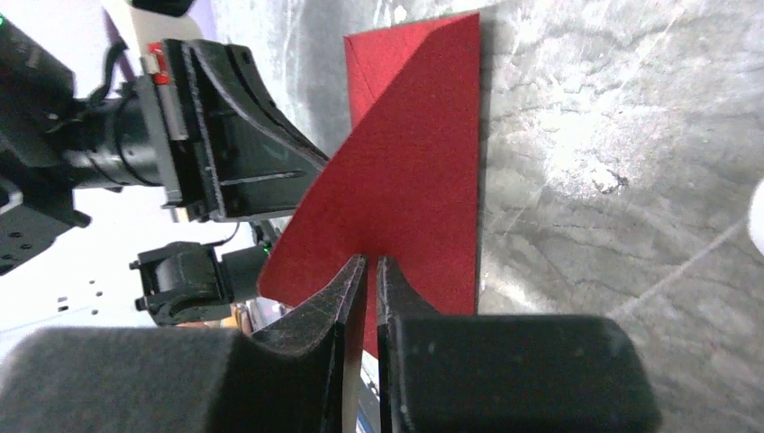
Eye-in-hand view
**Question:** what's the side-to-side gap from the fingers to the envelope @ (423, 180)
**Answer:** Around 18 millimetres to the right.

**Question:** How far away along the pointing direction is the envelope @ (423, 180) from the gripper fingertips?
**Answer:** I'd say 15 millimetres.

